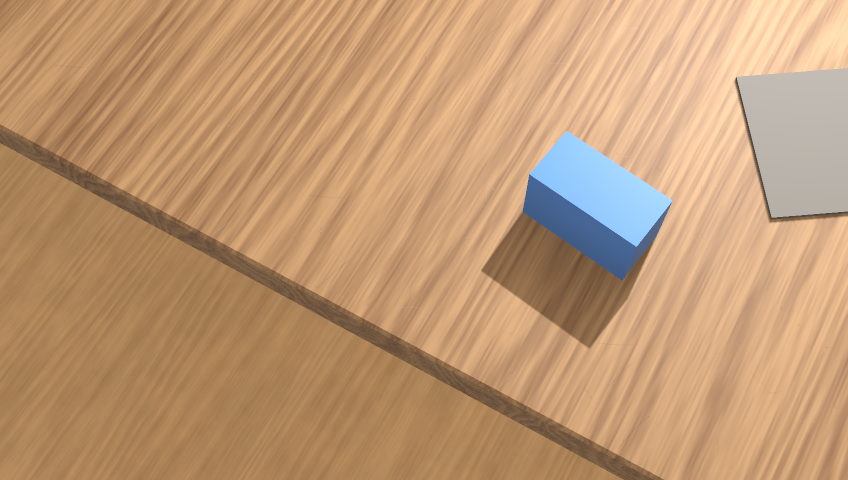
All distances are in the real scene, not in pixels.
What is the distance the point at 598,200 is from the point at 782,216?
11.4cm

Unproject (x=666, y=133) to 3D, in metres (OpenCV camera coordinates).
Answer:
(0.136, -0.060, 0.597)

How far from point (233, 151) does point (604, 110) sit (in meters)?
0.211

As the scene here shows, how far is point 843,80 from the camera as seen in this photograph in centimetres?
60.8

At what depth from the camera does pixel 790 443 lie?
52.3 centimetres

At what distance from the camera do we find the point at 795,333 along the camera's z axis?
1.794 feet

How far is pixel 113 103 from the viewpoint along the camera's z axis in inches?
23.90

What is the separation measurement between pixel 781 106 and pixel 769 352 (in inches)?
5.81

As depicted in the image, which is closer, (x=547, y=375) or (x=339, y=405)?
(x=547, y=375)

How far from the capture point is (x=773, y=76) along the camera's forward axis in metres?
0.609

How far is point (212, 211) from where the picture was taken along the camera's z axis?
22.75 inches

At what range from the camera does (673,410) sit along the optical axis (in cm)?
53.0

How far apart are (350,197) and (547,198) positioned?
110 millimetres

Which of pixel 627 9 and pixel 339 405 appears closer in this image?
pixel 627 9

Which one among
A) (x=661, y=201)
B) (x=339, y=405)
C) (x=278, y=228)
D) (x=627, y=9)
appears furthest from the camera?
(x=339, y=405)

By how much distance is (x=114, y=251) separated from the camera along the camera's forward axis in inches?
49.03

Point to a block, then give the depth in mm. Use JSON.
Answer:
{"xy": [595, 204], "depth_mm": 530}

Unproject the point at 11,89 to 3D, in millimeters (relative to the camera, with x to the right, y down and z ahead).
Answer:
(-238, -87, 612)
